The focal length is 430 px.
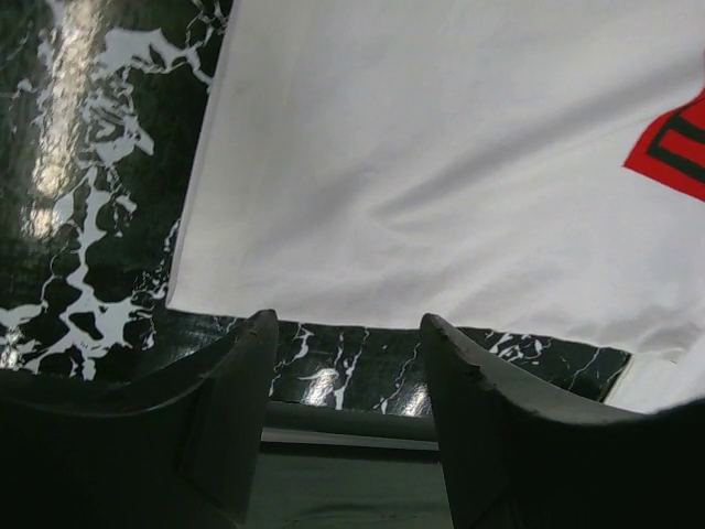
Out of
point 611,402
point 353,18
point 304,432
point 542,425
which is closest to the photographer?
point 542,425

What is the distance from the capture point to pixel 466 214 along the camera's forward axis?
223mm

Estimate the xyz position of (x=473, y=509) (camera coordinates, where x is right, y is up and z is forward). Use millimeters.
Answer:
(25, -51, 91)

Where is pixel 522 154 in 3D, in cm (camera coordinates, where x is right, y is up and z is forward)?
(8.4, 5.7, 21.4)

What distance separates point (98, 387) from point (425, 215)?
0.182 meters

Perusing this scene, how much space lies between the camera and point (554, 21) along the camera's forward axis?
18.4 centimetres

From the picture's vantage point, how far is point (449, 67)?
18.2 centimetres

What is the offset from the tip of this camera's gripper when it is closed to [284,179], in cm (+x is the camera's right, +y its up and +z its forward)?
(-2.8, 5.8, 3.6)

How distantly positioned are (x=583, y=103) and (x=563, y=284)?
11.2cm

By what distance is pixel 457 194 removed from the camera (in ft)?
0.707

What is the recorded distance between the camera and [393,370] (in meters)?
0.266

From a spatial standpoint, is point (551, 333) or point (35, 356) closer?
point (35, 356)

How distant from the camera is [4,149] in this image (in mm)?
149

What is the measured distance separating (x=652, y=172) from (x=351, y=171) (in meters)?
0.181

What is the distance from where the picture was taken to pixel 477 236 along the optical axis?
0.232 metres

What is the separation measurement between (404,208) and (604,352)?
226 millimetres

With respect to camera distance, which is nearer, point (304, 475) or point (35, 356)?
point (35, 356)

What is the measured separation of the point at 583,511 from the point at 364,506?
1.032 ft

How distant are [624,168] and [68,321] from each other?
0.956ft

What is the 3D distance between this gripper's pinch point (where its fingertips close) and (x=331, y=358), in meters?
0.102

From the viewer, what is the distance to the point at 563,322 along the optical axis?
28.9 cm

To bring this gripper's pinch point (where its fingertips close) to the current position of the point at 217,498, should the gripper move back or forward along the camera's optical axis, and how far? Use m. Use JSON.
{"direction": "back", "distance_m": 0.061}

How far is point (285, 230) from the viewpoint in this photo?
0.648 feet

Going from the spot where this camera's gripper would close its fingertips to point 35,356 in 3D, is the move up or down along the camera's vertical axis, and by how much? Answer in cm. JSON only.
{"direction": "down", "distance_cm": 2.0}

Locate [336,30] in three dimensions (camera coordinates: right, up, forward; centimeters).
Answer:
(-0.7, 9.1, 16.2)

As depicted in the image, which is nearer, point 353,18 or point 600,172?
point 353,18

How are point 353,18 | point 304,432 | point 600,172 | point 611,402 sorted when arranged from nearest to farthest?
point 353,18, point 600,172, point 304,432, point 611,402
